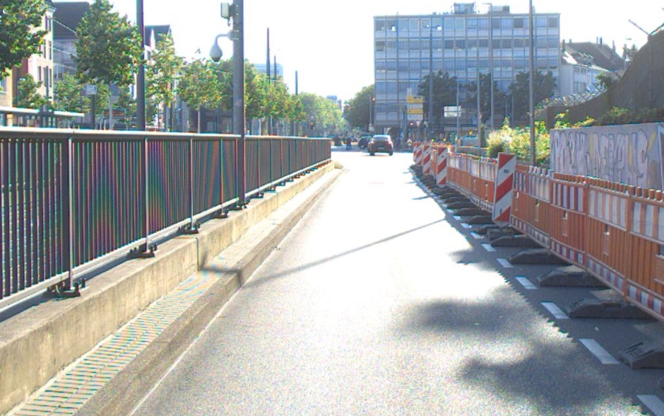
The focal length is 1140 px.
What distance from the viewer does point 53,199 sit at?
7.00 metres

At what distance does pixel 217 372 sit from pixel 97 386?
1.21 m

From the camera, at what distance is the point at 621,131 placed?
22.6 metres

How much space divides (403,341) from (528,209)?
340 inches

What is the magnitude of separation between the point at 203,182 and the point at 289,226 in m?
5.20

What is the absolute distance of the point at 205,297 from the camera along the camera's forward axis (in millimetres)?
9768

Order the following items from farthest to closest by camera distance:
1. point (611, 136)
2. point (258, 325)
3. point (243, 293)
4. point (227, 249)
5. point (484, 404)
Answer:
point (611, 136) > point (227, 249) > point (243, 293) > point (258, 325) > point (484, 404)

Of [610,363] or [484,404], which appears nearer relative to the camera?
[484,404]

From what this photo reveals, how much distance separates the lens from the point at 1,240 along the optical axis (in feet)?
19.7

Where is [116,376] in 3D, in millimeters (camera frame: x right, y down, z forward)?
(-1209, 904, 6590)

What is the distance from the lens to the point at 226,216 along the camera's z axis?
47.8ft

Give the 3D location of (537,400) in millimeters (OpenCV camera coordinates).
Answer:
(1203, 1075, 6706)

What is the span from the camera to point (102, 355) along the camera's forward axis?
280 inches

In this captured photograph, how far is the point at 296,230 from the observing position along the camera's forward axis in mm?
18594

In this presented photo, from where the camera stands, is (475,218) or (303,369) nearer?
(303,369)

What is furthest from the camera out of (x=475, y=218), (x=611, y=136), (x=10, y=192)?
(x=611, y=136)

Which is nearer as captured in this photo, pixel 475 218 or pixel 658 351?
pixel 658 351

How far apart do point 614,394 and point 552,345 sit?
1672 mm

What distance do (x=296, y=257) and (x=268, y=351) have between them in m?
6.28

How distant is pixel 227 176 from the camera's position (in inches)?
604

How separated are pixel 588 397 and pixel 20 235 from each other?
339cm

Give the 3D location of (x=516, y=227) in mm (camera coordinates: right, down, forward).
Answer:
(3002, 299, 18452)

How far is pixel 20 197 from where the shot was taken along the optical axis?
6414mm
